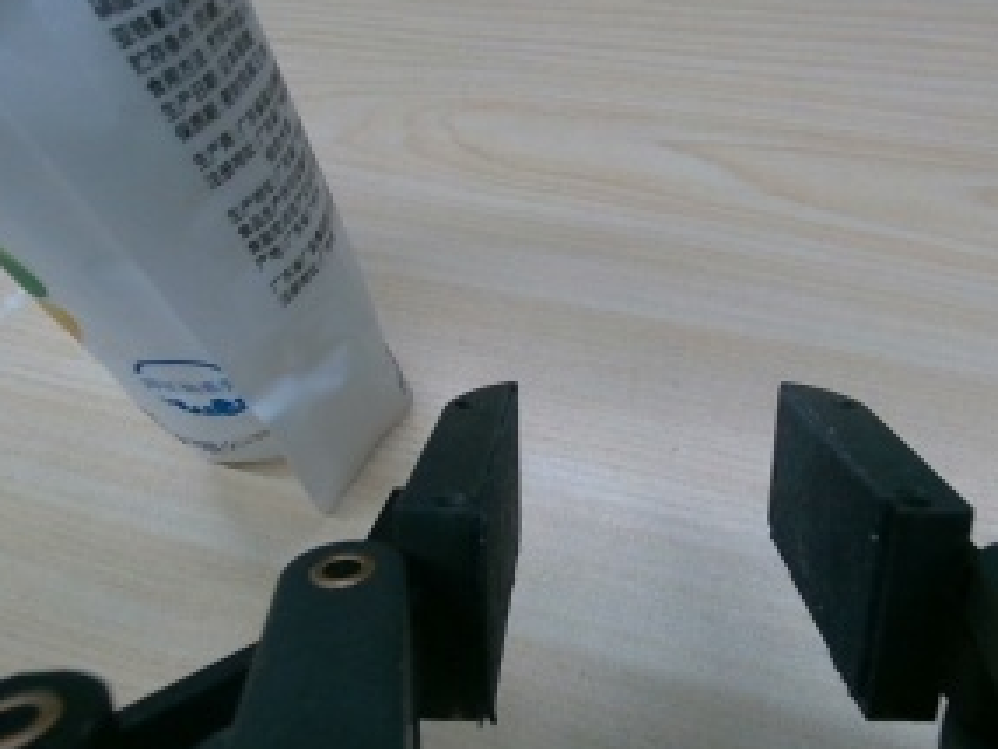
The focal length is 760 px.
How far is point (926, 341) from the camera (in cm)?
17.5
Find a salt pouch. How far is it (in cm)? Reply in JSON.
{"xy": [71, 99], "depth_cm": 8.5}
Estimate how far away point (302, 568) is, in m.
0.069
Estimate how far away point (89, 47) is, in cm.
8.4
